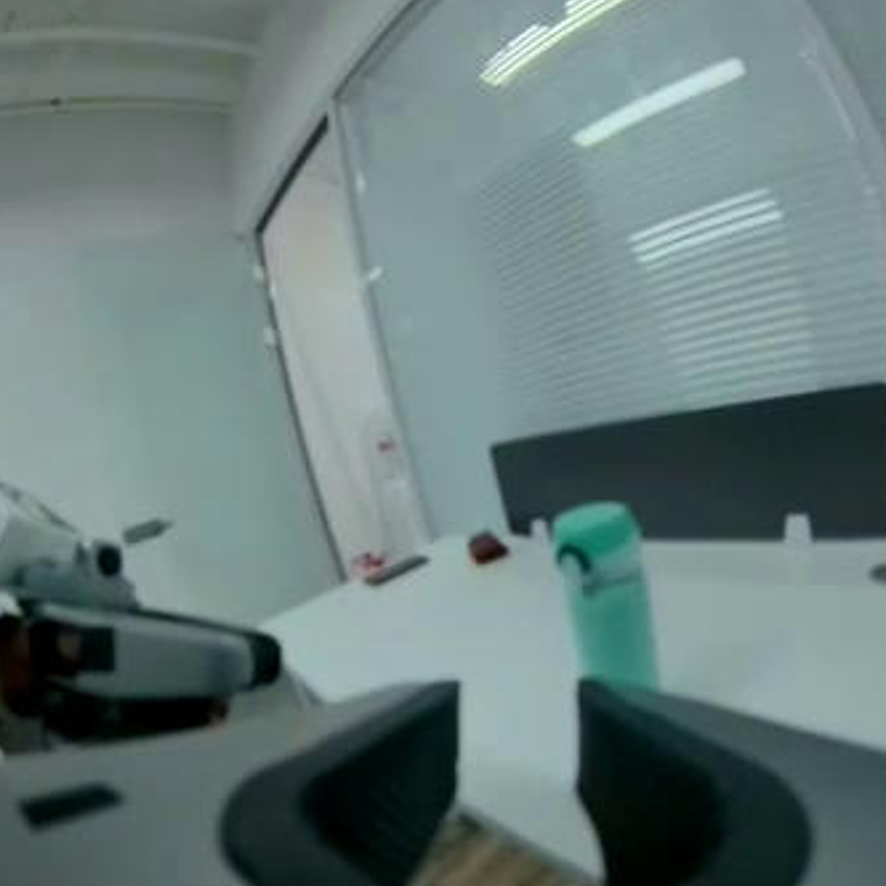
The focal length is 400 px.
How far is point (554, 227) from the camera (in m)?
0.728
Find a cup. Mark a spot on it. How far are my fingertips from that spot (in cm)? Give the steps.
Where the fingertips would meet: pixel (479, 679), depth: about 10.7 cm
Cup: pixel (602, 597), depth: about 26.2 cm
Forward = object depth - fingertip depth = 26.2 - 10.7 = 15.5 cm
Right of the fingertips: about 7.4 cm
Down from the fingertips: about 1.9 cm
Straight-line distance = sqrt(forward^2 + right^2 + down^2) = sqrt(15.5^2 + 7.4^2 + 1.9^2) = 17.3 cm
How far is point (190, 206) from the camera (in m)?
1.657
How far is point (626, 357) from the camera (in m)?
0.717
